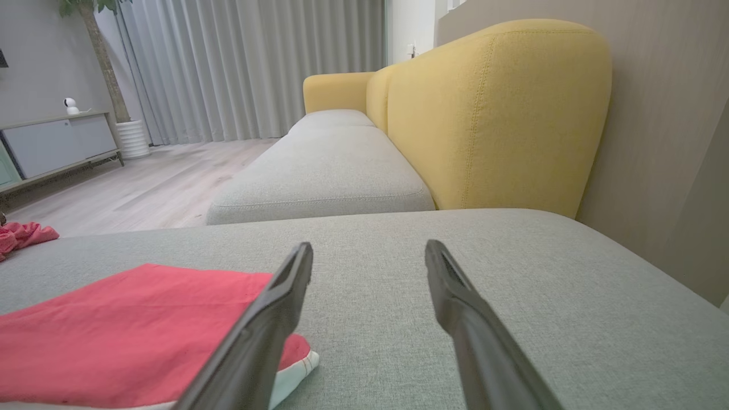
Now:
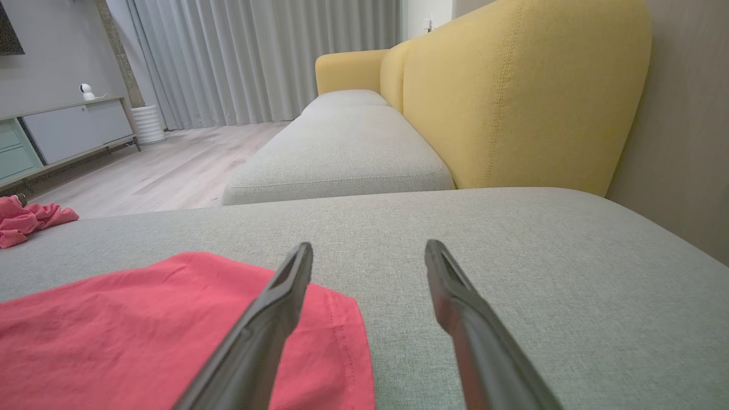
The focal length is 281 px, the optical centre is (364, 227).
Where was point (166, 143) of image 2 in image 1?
[150, 158]
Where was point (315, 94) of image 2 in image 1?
[303, 113]
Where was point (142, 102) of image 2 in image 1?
[128, 117]
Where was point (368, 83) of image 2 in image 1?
[355, 103]
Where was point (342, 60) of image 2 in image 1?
[329, 81]
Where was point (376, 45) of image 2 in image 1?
[362, 67]
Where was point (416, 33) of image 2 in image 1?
[400, 57]
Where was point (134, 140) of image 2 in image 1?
[118, 155]
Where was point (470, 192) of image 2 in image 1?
[446, 214]
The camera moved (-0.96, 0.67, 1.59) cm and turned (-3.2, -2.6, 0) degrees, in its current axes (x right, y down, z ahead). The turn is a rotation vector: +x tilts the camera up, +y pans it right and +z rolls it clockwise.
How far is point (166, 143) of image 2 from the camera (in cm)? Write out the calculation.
Match in image 1: (150, 158)
Lens distortion: small
Corrected for the turn = (150, 158) rotated by (3.2, 2.6, 0) degrees = (166, 144)
Disparity in y = 144 − 143 = 1 px, too small to triangulate
Estimated depth ≈ 295.3 cm
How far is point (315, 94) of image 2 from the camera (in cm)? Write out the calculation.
Match in image 1: (303, 113)
Lens distortion: small
Corrected for the turn = (303, 113) rotated by (3.2, 2.6, 0) degrees = (315, 95)
Disparity in y = 95 − 94 = 1 px, too small to triangulate
Estimated depth ≈ 352.1 cm
